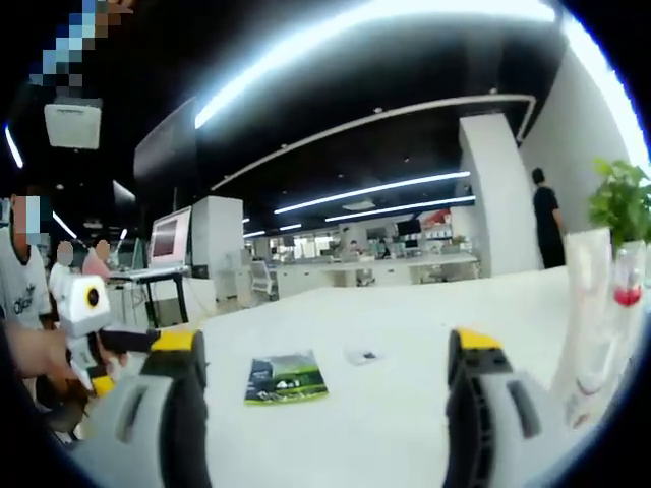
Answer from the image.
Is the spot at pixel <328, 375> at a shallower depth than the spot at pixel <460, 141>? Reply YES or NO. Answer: YES
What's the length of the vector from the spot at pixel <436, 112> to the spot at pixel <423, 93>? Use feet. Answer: 1.6 ft
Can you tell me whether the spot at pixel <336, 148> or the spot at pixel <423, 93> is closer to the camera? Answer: the spot at pixel <423, 93>
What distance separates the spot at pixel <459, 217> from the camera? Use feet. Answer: 13.5 ft
